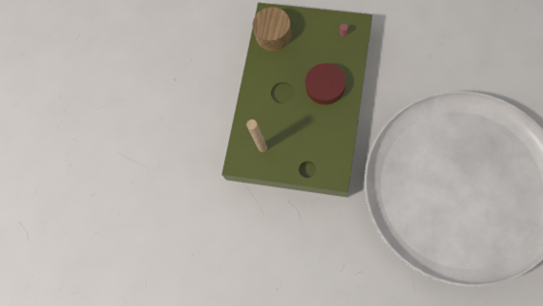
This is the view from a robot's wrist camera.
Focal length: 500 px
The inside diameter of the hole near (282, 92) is 0.025 meters.
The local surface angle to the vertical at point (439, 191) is 90 deg.
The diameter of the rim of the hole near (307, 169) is 0.017 meters.
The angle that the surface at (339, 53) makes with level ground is 0 deg.
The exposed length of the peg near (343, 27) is 0.013 meters.
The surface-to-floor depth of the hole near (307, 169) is 0.009 meters.
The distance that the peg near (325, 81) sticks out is 0.012 meters.
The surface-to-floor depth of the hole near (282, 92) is 0.005 meters.
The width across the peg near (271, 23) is 0.039 meters.
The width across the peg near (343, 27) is 0.008 meters.
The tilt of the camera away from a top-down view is 19 deg.
